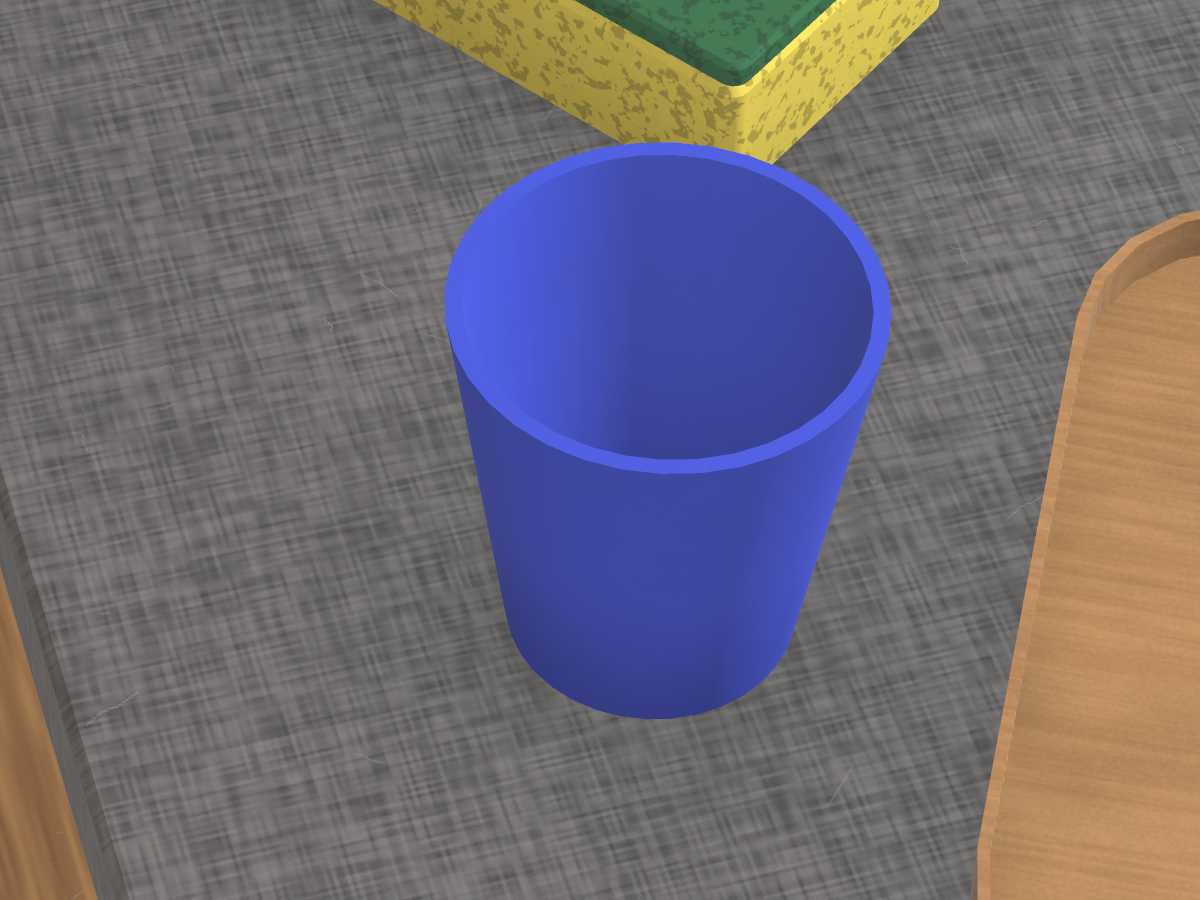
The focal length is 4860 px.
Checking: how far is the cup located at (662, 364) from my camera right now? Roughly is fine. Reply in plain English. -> Close to 34 in.
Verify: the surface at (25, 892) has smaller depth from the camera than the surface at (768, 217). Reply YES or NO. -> NO
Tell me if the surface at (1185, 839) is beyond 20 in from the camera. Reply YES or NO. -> YES
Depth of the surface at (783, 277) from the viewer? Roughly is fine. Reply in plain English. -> Approximately 33 in.
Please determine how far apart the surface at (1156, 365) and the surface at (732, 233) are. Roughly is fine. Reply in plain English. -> Straight line: 4 in.
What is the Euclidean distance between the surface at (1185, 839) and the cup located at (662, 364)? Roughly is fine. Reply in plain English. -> It's about 5 in.
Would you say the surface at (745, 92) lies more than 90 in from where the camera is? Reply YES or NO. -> NO
